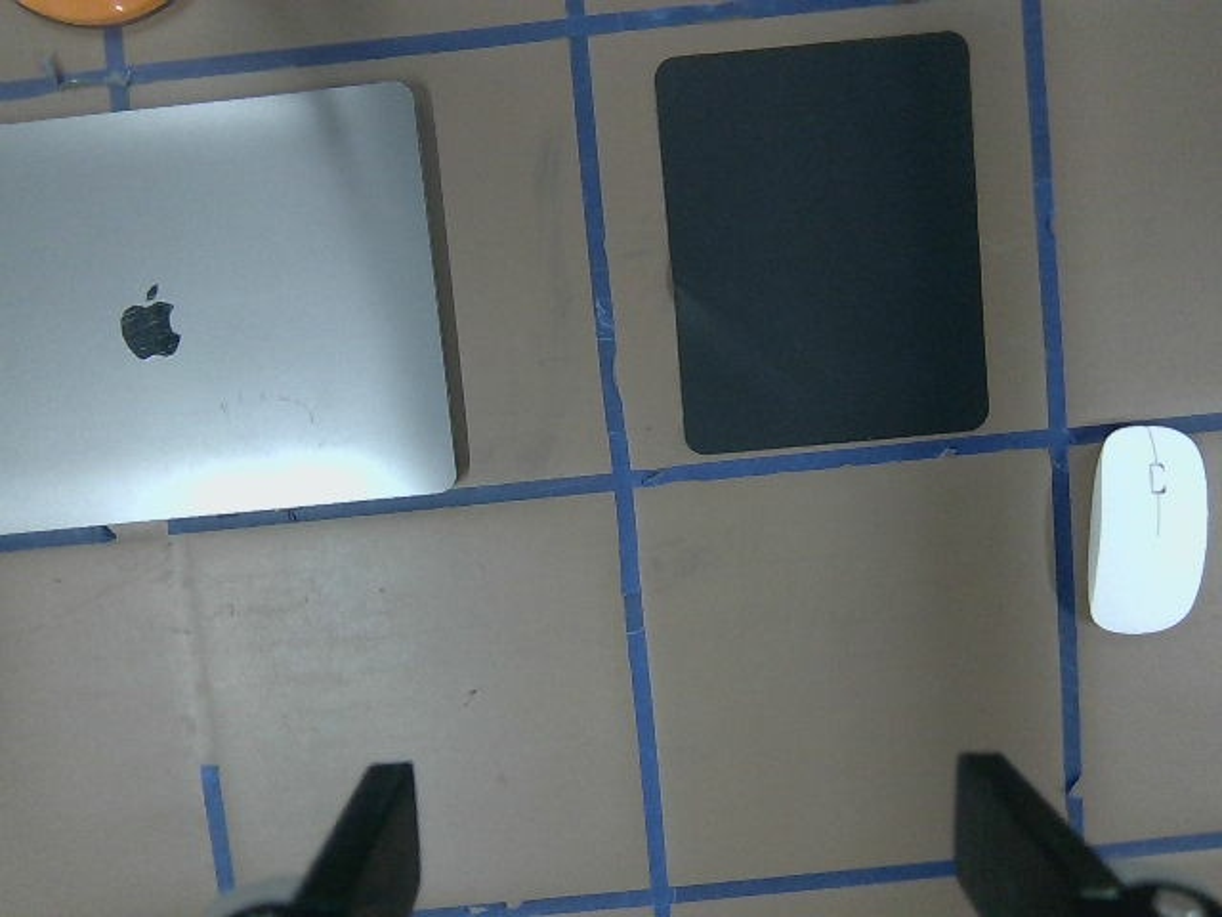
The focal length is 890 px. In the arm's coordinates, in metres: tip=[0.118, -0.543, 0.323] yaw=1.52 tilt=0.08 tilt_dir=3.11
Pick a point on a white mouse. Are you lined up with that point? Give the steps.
White mouse: pixel (1152, 497)
Where the gripper would land: (640, 547)
Error right in the image ≈ 0.270 m
Error up in the image ≈ 0.023 m
Image right, in the arm's axes = (cos(yaw), sin(yaw)) = (cos(1.52), sin(1.52)) = (0.051, 0.999)
Image up, in the arm's axes = (-sin(yaw), cos(yaw)) = (-0.999, 0.051)
Move = error right × image right + error up × image up = 0.270 × (0.051, 0.999) + 0.023 × (-0.999, 0.051) = (-0.009, 0.271) m
Target = tip + move = (0.118, -0.543) + (-0.009, 0.271) = (0.109, -0.272) m
Length of the move = √((-0.009)² + 0.271²) = 0.271 m
Lined up (within 0.02 m)? 0.271 ≥ 0.02, so no
